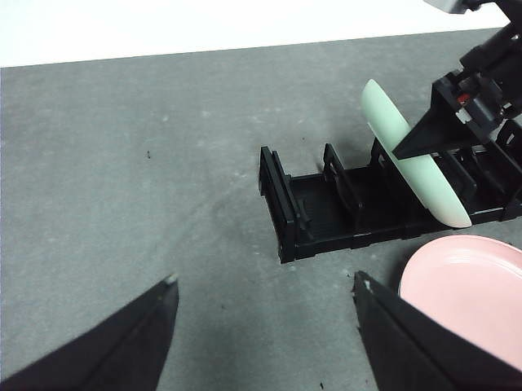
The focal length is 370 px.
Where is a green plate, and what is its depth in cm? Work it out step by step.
Location: (416, 163)
Endpoints: (363, 89), (459, 227)
Size in pixels = sqrt((459 - 363)^2 + (227 - 89)^2) = 168 px
Actual size ≈ 17.2 cm
Distance from the camera = focal length * actual size / size in pixels = 370 * 17.2 / 168 = 37.9 cm
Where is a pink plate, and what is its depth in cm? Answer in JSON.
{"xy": [473, 285], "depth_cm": 42.1}
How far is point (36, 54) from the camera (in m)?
0.673
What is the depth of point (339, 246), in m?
0.443
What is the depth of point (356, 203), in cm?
40.9
